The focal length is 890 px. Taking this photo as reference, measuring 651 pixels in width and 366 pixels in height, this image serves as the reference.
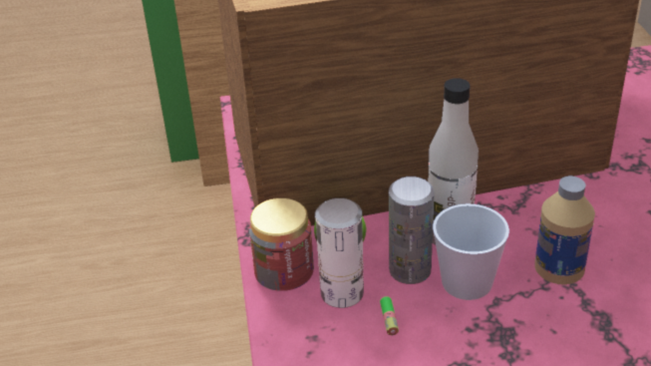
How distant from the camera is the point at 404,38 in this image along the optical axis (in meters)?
1.058

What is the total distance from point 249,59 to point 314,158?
0.171 metres

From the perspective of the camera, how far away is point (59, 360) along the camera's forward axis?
2.200m

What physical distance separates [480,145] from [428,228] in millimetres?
188

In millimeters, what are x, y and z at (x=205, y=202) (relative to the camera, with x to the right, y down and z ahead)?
(-354, 59, 2654)

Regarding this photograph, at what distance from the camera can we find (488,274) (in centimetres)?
105.2

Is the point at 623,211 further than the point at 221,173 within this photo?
No

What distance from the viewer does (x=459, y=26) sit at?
1.066 metres

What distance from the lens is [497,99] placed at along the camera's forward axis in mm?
1146

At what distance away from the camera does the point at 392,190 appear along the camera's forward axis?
1.040 meters

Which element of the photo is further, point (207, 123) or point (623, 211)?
point (207, 123)

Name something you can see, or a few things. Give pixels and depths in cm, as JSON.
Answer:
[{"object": "bottle", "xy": [564, 233], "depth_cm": 104.4}, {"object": "cup", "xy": [473, 236], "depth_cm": 110.4}, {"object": "jar", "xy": [281, 244], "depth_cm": 105.8}]

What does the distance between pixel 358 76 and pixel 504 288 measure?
0.316 meters

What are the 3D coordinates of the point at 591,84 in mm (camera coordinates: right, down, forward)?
(353, -131, 1167)

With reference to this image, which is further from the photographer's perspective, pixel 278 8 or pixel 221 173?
pixel 221 173

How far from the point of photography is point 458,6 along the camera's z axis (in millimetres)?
1049

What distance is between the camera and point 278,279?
3.571 ft

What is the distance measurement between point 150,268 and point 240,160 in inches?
47.16
